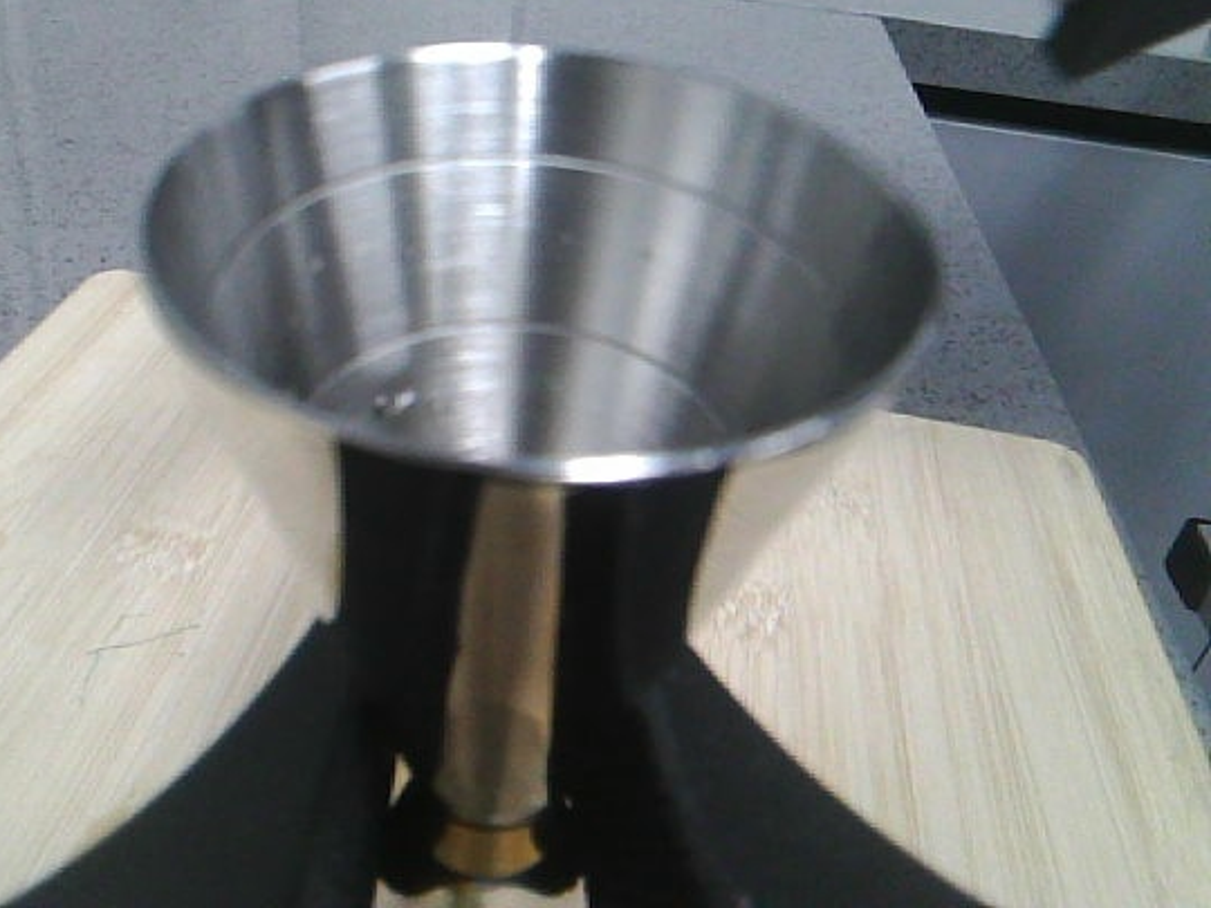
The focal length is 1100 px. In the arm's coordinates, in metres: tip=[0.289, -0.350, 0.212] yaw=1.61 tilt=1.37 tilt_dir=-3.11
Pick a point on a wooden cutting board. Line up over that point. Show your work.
Wooden cutting board: at (57, 595)
Going straight down, the gripper lands at: (491, 639)
Error right in the image ≈ -0.081 m
Error up in the image ≈ 0.078 m
Image right, in the arm's axes = (cos(yaw), sin(yaw)) = (cos(1.61), sin(1.61)) = (-0.039, 0.999)
Image up, in the arm's axes = (-sin(yaw), cos(yaw)) = (-0.999, -0.039)
Move = error right × image right + error up × image up = -0.081 × (-0.039, 0.999) + 0.078 × (-0.999, -0.039) = (-0.075, -0.084) m
Target = tip + move = (0.289, -0.350) + (-0.075, -0.084) = (0.214, -0.434) m
Distance to move = √((-0.075)² + (-0.084)²) = 0.113 m
Lined up before moving (within 0.02 m)? 0.113 ≥ 0.02, so no
